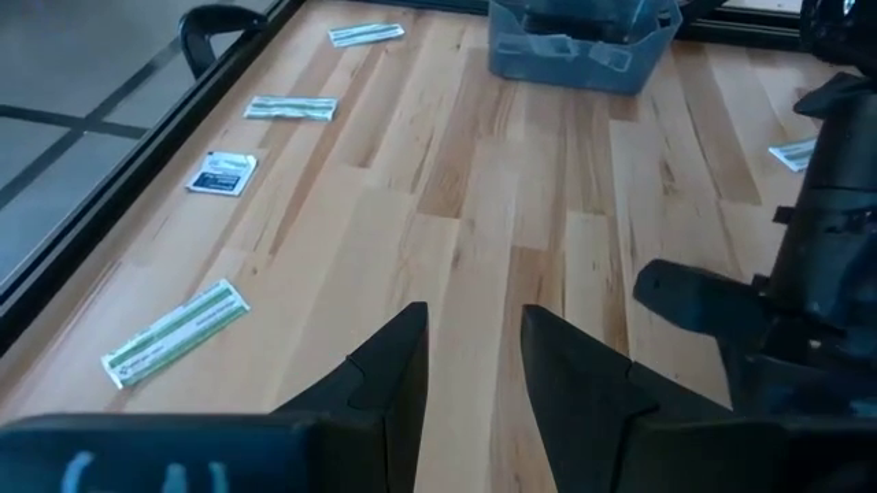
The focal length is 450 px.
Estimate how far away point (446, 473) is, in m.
0.255
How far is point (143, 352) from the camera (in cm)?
29.5
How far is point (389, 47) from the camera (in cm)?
55.6
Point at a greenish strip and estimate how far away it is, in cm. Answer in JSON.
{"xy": [224, 293], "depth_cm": 32.6}
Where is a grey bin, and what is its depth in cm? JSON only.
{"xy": [589, 45], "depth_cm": 47.3}
